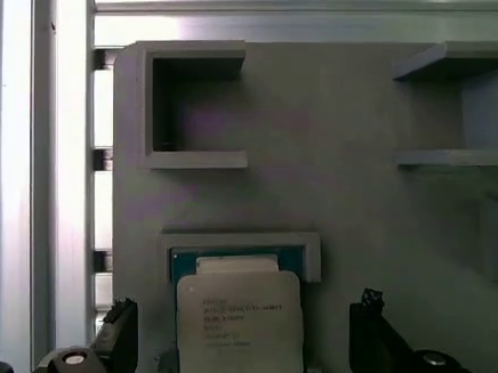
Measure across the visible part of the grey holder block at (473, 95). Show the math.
Physical size ≈ 3.7 cm
Edges: (472, 43), (475, 164)
Size in pixels = √((475 - 472)² + (164 - 43)²) = 121 px
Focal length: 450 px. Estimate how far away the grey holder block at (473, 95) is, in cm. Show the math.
Distance = focal length · physical size / size in pixels = 450 · 3.7 / 121 = 13.8 cm
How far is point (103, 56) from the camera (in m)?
0.183
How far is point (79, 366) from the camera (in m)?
0.103
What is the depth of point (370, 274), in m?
0.172
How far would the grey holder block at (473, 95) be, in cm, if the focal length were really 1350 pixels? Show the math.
Distance = focal length · physical size / size in pixels = 1350 · 3.7 / 121 = 41.3 cm
